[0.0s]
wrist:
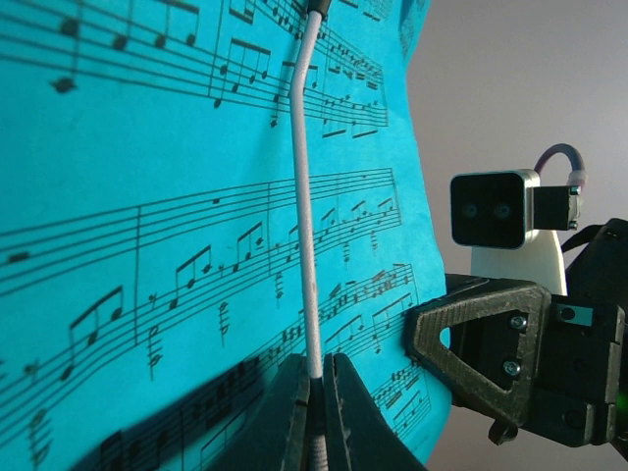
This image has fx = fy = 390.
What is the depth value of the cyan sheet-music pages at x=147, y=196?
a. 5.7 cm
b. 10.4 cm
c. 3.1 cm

a

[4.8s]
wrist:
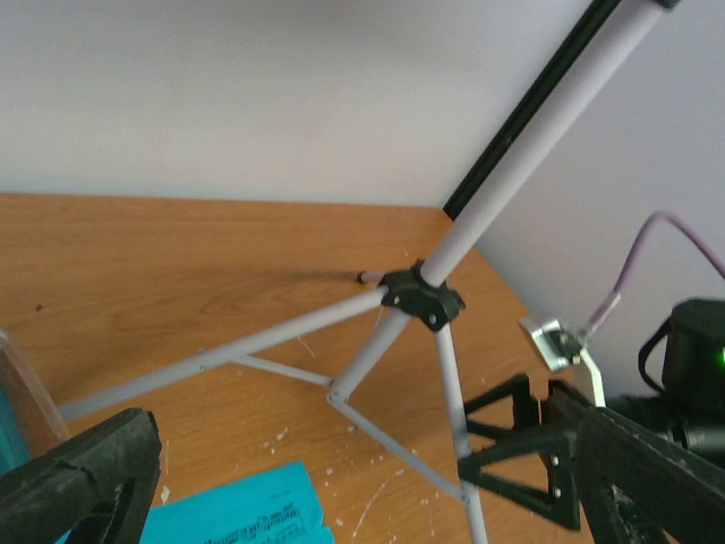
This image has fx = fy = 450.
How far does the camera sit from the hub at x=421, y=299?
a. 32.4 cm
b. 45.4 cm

a

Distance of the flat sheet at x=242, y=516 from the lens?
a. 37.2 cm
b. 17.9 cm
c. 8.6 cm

a

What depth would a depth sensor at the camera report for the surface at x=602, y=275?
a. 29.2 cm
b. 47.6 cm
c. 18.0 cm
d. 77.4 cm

d

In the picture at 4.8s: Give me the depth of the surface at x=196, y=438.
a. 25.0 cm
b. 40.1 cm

b

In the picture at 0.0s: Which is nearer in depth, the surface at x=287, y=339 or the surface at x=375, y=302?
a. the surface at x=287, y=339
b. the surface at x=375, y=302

a

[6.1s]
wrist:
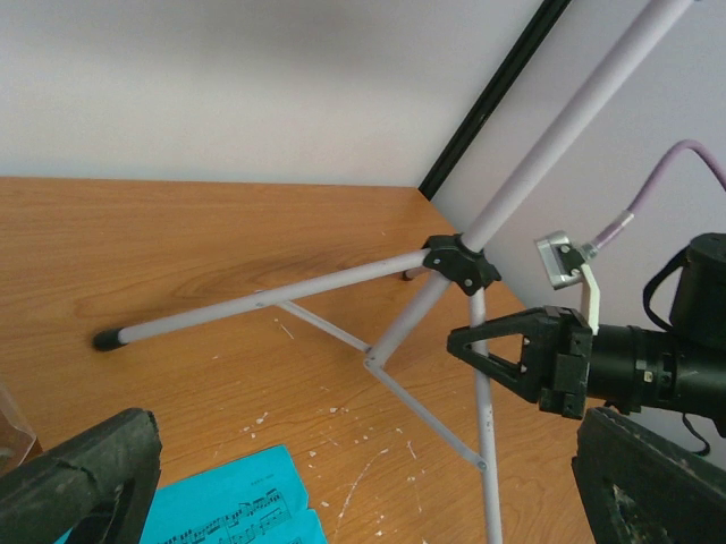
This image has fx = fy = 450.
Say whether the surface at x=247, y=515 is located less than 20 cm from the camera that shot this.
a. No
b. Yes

a

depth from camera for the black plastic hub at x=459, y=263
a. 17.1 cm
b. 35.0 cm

b

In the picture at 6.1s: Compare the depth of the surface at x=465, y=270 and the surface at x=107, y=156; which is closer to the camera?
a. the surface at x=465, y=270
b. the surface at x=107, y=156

a

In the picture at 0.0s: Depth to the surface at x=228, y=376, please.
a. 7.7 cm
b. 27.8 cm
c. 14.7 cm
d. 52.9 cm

a

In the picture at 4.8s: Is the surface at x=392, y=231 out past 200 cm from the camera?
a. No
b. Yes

a

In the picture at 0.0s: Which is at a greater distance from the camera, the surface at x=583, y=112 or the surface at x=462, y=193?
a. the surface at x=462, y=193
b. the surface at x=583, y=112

b

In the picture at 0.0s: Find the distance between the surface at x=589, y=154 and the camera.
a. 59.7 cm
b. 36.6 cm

a

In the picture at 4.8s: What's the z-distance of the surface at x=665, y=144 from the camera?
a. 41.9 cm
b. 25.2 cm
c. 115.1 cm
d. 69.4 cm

d

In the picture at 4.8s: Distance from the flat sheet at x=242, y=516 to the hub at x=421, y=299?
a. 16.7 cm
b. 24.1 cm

b

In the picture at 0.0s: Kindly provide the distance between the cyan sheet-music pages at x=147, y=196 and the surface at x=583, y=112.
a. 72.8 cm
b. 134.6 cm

a

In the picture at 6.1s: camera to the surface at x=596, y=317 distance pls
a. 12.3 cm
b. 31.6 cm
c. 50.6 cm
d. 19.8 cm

b

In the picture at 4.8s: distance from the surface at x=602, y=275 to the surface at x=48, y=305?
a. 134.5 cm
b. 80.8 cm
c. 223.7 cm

b

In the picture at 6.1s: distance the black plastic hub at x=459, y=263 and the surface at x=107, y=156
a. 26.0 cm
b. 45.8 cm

b

